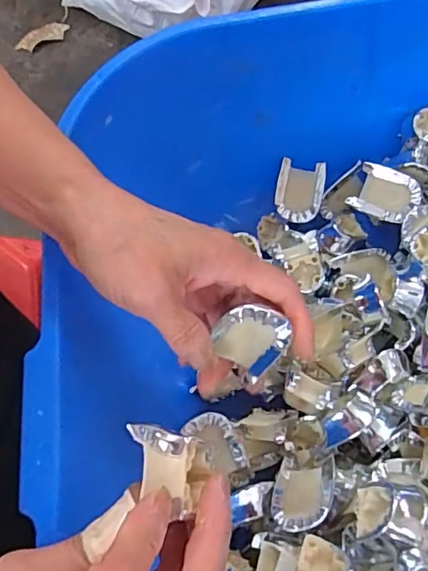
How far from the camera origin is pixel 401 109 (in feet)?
1.331

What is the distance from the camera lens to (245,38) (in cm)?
36.4

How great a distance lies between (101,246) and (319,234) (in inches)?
9.25

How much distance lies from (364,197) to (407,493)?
0.224 m

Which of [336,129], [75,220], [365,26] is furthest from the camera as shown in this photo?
[336,129]

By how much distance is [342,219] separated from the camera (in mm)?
437

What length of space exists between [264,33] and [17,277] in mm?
303

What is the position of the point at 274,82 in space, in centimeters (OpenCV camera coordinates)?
(4.9, -16.4, 39.7)

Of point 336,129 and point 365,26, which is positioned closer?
point 365,26

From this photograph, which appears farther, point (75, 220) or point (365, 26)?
point (365, 26)

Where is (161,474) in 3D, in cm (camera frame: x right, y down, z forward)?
(-2.0, 7.5, 22.9)

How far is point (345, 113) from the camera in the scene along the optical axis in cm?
41.4

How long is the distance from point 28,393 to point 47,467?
3.9 cm

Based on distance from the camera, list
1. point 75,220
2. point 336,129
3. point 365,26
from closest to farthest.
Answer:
point 75,220 → point 365,26 → point 336,129

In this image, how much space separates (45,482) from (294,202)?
10.81 inches

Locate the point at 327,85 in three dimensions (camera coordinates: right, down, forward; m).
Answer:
(0.092, -0.164, 0.398)

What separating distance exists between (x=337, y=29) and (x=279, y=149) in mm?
112

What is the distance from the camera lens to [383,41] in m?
0.364

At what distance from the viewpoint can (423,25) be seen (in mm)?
353

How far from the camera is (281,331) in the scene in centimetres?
27.0

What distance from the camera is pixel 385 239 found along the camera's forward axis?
1.446 ft

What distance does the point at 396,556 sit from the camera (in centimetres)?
28.6
